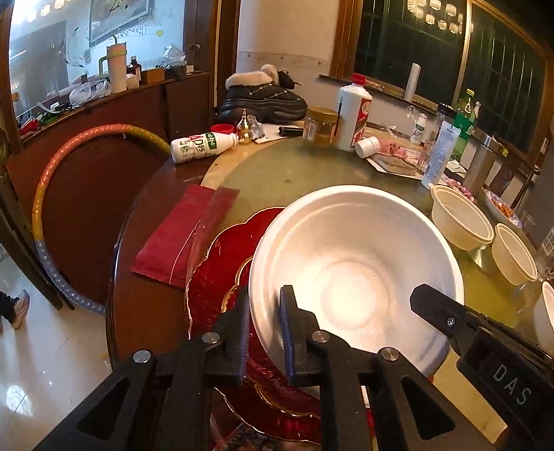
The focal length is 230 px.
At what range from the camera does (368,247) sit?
0.523 feet

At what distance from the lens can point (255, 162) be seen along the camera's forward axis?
40.3cm

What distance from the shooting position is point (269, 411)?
9.9 centimetres

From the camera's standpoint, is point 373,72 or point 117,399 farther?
point 373,72

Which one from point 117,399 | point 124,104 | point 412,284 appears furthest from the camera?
point 124,104

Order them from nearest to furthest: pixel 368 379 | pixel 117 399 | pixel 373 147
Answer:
pixel 117 399 < pixel 368 379 < pixel 373 147

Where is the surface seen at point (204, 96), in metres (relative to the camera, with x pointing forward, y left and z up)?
(1.290, 0.467, 0.858)

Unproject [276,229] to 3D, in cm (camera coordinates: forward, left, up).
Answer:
(13.0, 0.1, -0.2)

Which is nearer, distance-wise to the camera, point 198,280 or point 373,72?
point 198,280

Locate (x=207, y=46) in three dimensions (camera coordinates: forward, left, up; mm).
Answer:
(1120, 440, 1196)

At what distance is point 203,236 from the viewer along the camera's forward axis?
0.260m

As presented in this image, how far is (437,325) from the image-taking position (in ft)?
0.305

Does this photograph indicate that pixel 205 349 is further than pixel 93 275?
No

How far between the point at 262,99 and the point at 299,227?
0.545m

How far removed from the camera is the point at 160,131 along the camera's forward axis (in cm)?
107.2

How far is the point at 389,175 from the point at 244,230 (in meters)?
0.399

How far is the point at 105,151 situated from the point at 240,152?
2.417 feet

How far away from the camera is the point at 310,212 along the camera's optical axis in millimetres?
143

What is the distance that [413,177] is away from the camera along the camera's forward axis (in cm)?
46.3

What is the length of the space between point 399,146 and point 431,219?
26.5cm

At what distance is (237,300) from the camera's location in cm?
10.2

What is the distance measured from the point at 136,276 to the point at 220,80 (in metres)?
1.654

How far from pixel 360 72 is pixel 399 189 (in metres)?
1.521
